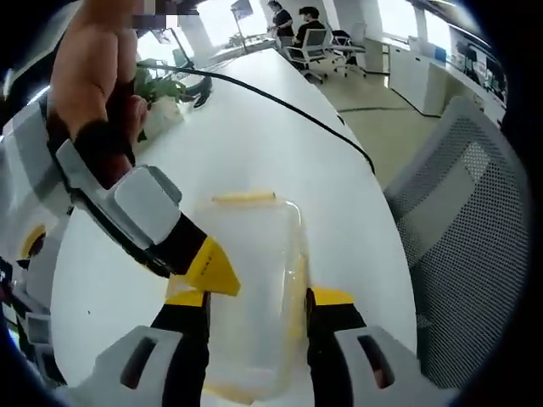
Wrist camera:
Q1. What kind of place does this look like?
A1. A bright office or lab

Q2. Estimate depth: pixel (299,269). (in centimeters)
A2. About 18.9 cm.

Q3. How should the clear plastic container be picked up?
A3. Grip it gently by opposite sides.

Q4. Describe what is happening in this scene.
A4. A clear plastic container with yellow along its edges is in front of a gripper with yellow tips, and a similar yellow-tipped device reaches in from the left beside a person's arm. A grey mesh chair is on the right and a green plant is on the left. In the background, people are near office chairs and white furniture in a bright room.

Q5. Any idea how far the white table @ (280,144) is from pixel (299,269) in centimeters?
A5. About 21.7 cm.

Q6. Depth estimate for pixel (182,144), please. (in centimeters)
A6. About 40.8 cm.

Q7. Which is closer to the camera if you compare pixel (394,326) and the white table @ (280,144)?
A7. Pixel (394,326).

